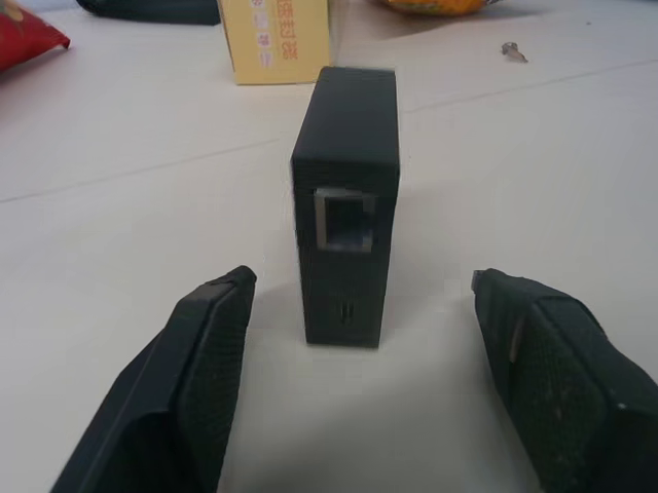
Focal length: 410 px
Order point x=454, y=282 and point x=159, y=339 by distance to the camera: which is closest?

point x=159, y=339

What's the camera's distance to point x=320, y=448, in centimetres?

8.7

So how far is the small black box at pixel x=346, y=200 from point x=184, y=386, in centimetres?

4.0

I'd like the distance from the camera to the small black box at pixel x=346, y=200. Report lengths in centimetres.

7.3

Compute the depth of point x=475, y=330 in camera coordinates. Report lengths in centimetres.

10.6

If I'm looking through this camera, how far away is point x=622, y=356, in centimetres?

6.1

